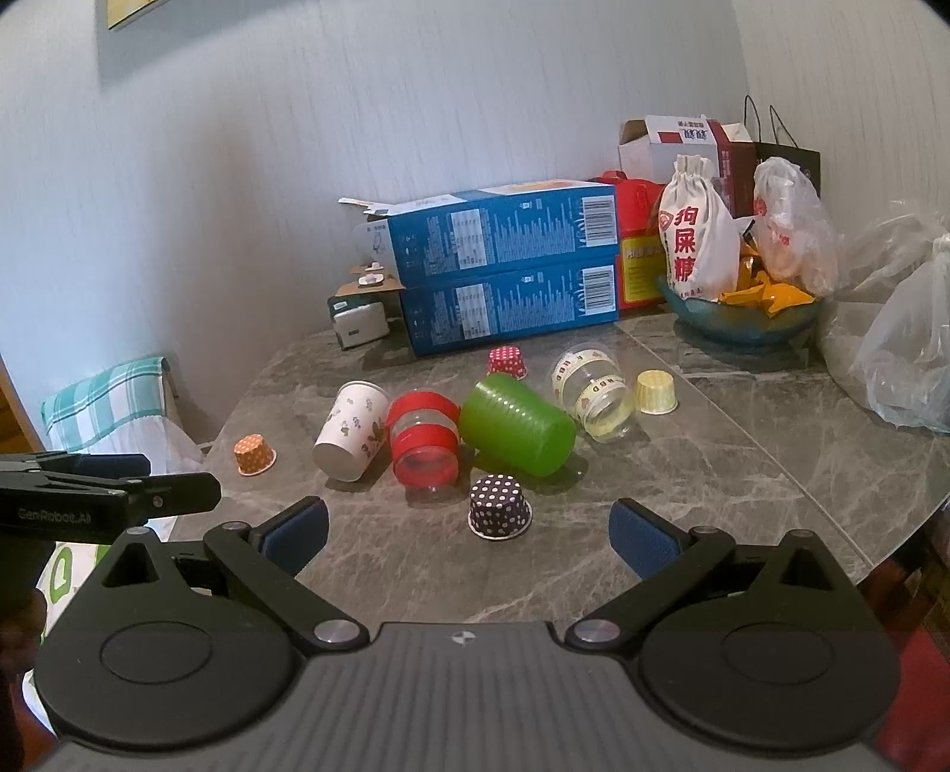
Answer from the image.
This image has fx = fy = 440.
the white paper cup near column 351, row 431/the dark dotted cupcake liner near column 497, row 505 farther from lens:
white paper cup
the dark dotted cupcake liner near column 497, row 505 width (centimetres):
4.6
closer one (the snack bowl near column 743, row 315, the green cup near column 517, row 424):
green cup
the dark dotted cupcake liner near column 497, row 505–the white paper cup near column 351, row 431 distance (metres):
0.157
